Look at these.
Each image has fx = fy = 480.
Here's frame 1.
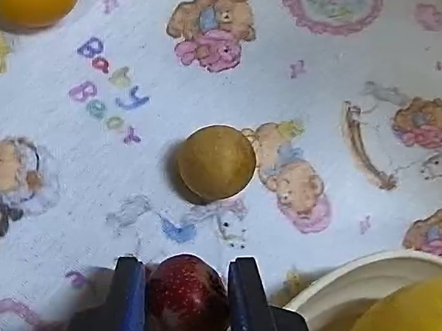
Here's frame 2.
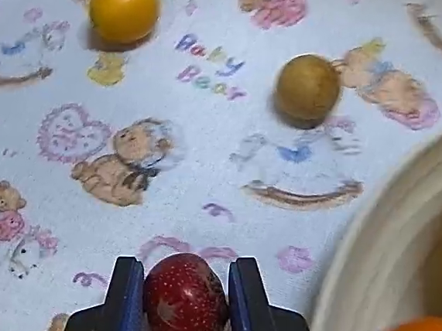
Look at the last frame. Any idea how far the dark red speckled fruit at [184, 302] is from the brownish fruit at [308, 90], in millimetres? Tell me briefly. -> Somewhere around 88 mm.
